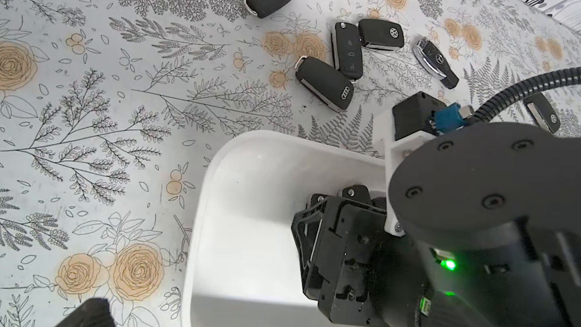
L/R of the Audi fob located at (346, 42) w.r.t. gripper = right
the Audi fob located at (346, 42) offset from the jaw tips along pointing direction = 317 millimetres
